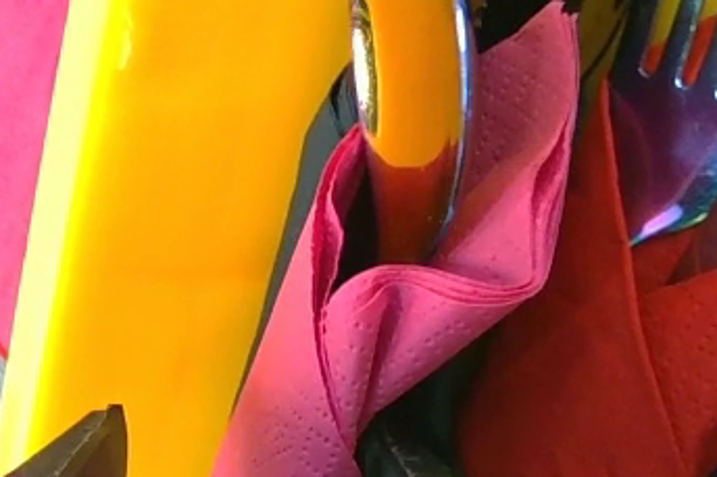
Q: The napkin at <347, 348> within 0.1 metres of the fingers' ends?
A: Yes.
